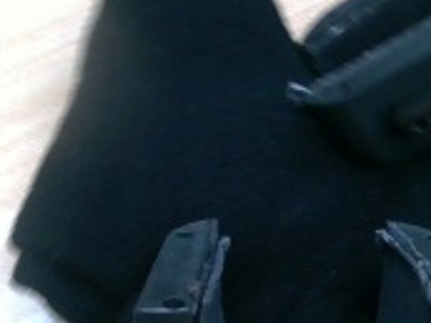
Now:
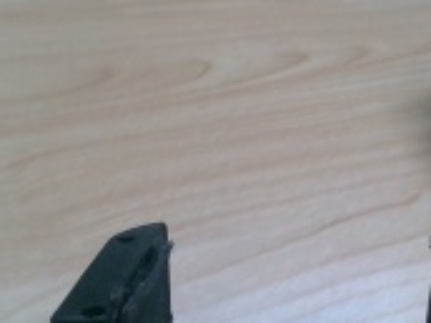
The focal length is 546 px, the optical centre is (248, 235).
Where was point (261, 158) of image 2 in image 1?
out of view
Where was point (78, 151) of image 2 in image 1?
out of view
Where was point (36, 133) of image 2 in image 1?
out of view
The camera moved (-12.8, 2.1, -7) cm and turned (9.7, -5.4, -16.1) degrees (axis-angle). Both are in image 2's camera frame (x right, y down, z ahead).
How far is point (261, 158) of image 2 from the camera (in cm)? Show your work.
In image 1: out of view, so can't triangulate
Depth ≈ 20.3 cm
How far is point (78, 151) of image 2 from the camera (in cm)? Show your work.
In image 1: out of view, so can't triangulate
Depth ≈ 18.7 cm
